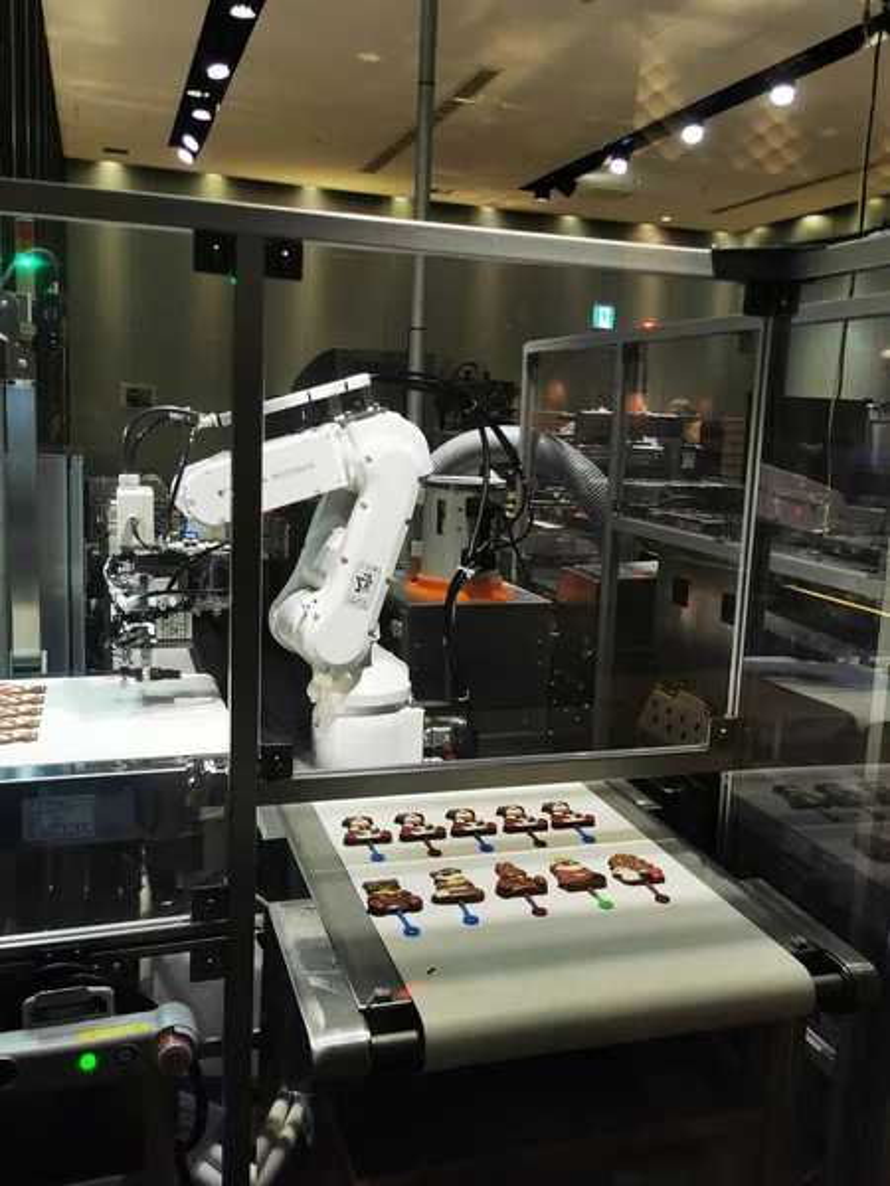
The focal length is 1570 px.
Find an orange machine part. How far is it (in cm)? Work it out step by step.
Pixel: (465, 593)
Edge pixels: (406, 588), (515, 592)
Size in the image = sqrt((515 - 406)^2 + (592 - 588)^2) = 109 px
Physical size ≈ 26.5 cm
Depth = focal length * physical size / size in the image = 1570 * 26.5 / 109 = 381.7 cm
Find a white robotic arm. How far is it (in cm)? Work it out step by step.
Pixel: (339, 574)
Edge pixels: (319, 427), (366, 763)
Size in the image = sqrt((366 - 319)^2 + (763 - 427)^2) = 339 px
Physical size ≈ 63.2 cm
Depth = focal length * physical size / size in the image = 1570 * 63.2 / 339 = 292.7 cm
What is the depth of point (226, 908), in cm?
247.8
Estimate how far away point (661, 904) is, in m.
2.638
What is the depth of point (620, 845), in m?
2.817
